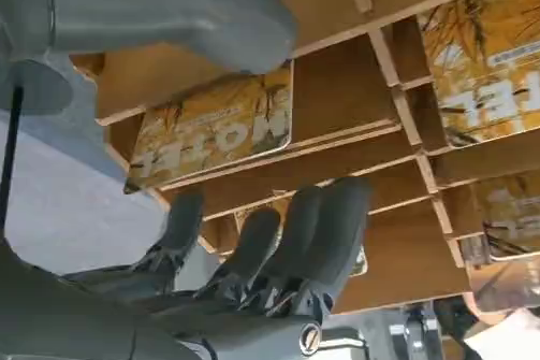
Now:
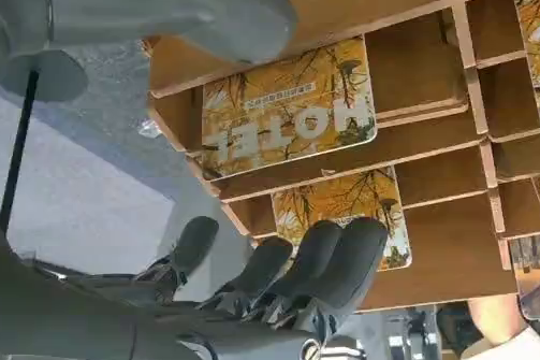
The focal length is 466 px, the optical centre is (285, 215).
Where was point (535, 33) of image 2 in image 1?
[439, 58]
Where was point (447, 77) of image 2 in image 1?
[371, 99]
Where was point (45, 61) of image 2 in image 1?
[27, 75]
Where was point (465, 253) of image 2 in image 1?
[416, 254]
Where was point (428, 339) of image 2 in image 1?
[427, 325]
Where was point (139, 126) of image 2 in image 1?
hidden
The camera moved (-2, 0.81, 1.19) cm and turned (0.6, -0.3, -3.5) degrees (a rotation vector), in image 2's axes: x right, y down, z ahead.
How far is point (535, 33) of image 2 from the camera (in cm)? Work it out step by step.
Same point in image 1: (439, 58)
Lens distortion: small
Without the rotation = (439, 58) rotated by (-0.6, 0.3, 3.5) degrees = (450, 73)
Disparity in x = 450 - 535 = -85 px
Pixels from centre = 450 - 285 = 165 px
Depth = (focal length · move right - pixels from centre · move ahead) / disparity = (466 · (-2) - 165 · 1.19) / (-85) = (-932 - 196.35) / (-85) = -1128.35 / (-85) = 13.3 cm
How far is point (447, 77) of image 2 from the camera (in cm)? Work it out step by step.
Same point in image 1: (371, 99)
Lens distortion: small
Without the rotation = (371, 99) rotated by (-0.6, 0.3, 3.5) degrees = (380, 110)
Disparity in x = 380 - 447 = -67 px
Pixels from centre = 380 - 285 = 95 px
Depth = (focal length · move right - pixels from centre · move ahead) / disparity = (466 · (-2) - 95 · 1.19) / (-67) = (-932 - 113.05) / (-67) = -1045.05 / (-67) = 15.6 cm
